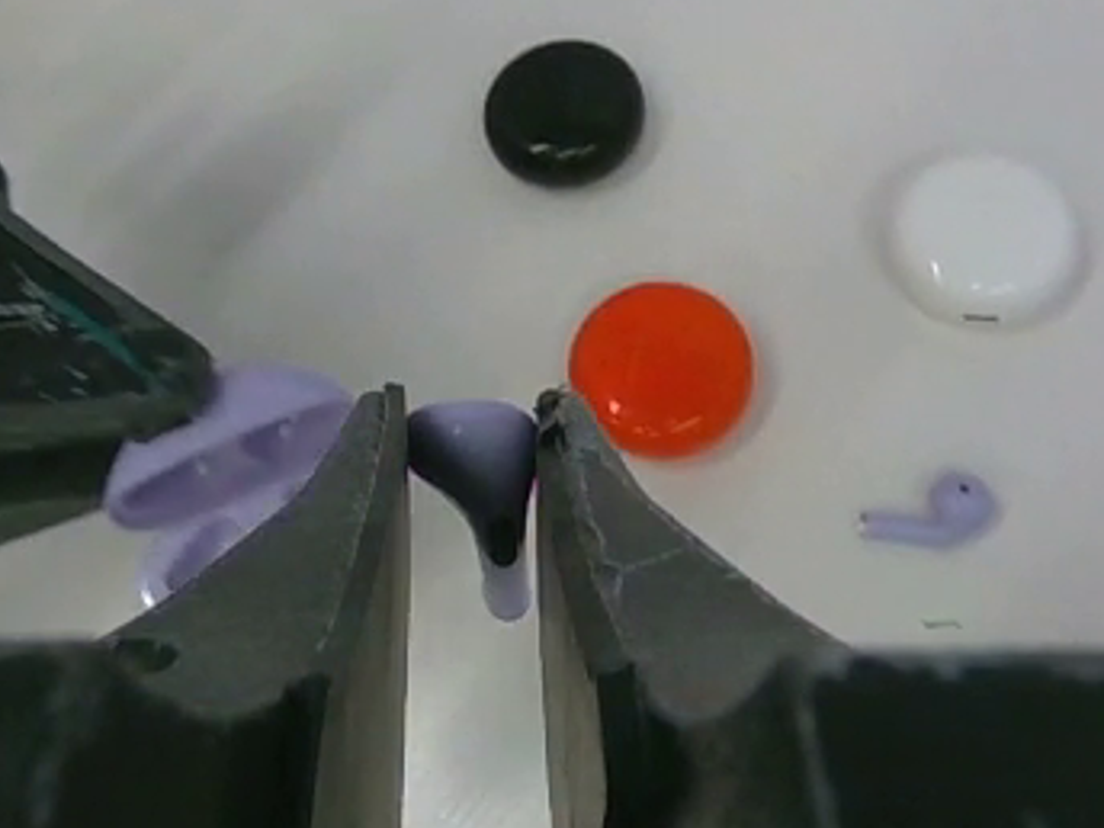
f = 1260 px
After a 180-degree roll of the camera about its lens axis, is the black disc pictured to the left or right of the lilac earbud at (961, 502)?
(A) left
(B) right
B
Would sliding the black disc rightward in the image start closing the horizontal gap to the lilac earbud at (961, 502)?
(A) yes
(B) no
A
